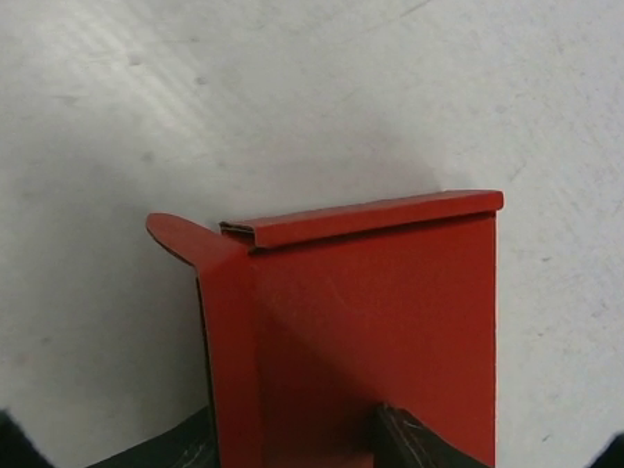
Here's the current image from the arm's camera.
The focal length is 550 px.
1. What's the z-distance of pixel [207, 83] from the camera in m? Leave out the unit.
0.147
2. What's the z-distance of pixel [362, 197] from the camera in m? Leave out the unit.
0.171
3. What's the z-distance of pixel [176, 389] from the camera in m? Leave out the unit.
0.159
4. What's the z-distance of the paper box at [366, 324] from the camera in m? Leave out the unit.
0.136
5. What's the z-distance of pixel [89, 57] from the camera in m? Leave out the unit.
0.135
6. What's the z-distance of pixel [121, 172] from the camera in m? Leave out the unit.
0.143
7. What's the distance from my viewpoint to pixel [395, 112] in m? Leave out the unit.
0.170
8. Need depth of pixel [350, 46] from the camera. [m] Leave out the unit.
0.161
